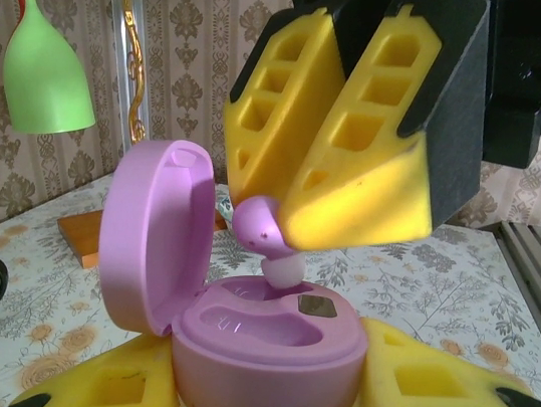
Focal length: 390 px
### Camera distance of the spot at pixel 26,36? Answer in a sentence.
Along the camera's viewing axis, the spot at pixel 26,36 is 37.1 cm out.

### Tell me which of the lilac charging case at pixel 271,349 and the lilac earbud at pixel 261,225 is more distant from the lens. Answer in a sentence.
Out of the lilac charging case at pixel 271,349 and the lilac earbud at pixel 261,225, the one further from the camera is the lilac earbud.

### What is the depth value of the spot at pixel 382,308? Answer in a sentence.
The camera sees the spot at pixel 382,308 at a depth of 44.0 cm.

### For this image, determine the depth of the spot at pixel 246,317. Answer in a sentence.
The depth of the spot at pixel 246,317 is 8.1 cm.

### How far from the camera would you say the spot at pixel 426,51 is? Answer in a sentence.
The spot at pixel 426,51 lies at roughly 9.2 cm from the camera.

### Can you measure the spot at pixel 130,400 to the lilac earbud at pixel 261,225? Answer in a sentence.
The straight-line distance between the spot at pixel 130,400 and the lilac earbud at pixel 261,225 is 4.7 cm.

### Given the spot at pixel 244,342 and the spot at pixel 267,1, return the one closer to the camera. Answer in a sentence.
Of the spot at pixel 244,342 and the spot at pixel 267,1, the camera is closer to the spot at pixel 244,342.

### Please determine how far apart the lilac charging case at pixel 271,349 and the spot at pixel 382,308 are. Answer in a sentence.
Between the lilac charging case at pixel 271,349 and the spot at pixel 382,308, the distance is 40.7 cm.

